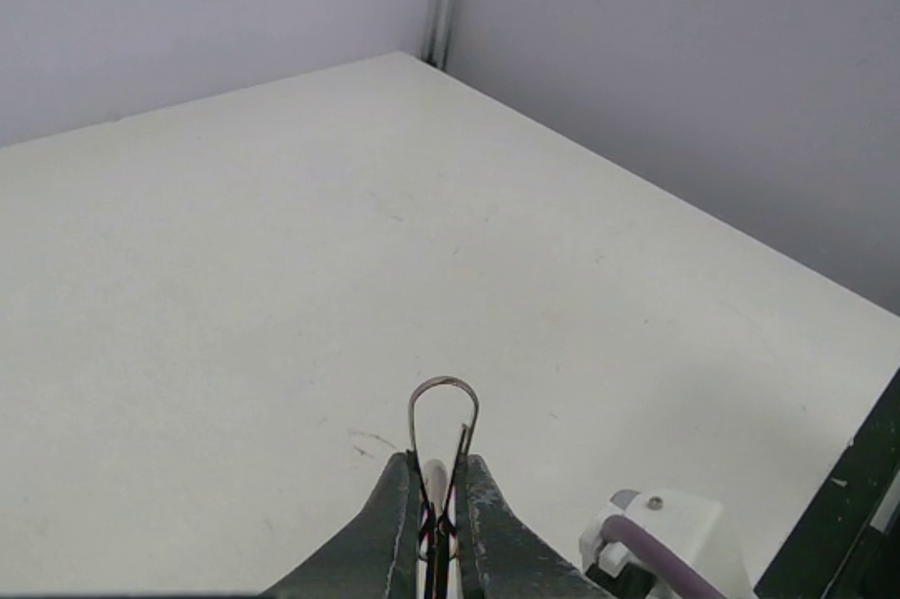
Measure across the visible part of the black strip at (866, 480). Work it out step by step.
Actual size ≈ 3.9 cm
Edges: (837, 461), (884, 492)
Size in the image = √((884 - 837)² + (492 - 461)²) = 56 px
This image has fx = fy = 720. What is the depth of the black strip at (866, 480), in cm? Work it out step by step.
Depth = focal length × actual size / size in the image = 720 × 3.9 / 56 = 50.1 cm
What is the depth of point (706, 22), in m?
0.737
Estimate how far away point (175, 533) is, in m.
0.404
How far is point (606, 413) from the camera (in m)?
0.528
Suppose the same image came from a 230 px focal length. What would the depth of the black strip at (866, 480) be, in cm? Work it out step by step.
Depth = focal length × actual size / size in the image = 230 × 3.9 / 56 = 16.0 cm
